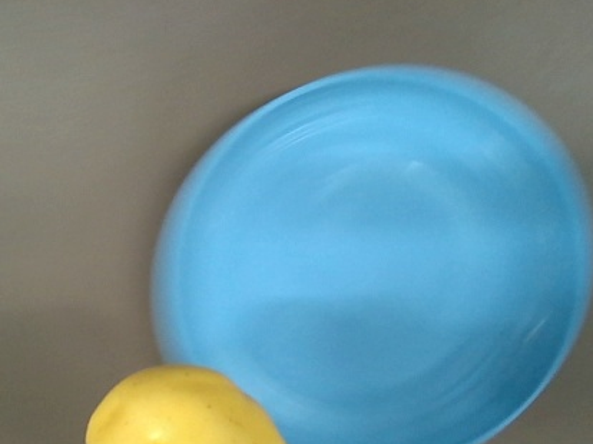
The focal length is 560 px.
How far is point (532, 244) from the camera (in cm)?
25.5
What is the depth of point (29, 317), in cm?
28.7
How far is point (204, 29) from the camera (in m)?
0.248
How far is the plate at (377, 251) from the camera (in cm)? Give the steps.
True size: about 19.6 cm
Edge pixels: (221, 137), (543, 386)
Size in the image = sqrt((543 - 221)^2 + (386 - 137)^2) = 407 px
Distance from the camera = focal length * true size / size in the image = 560 * 19.6 / 407 = 27.0 cm
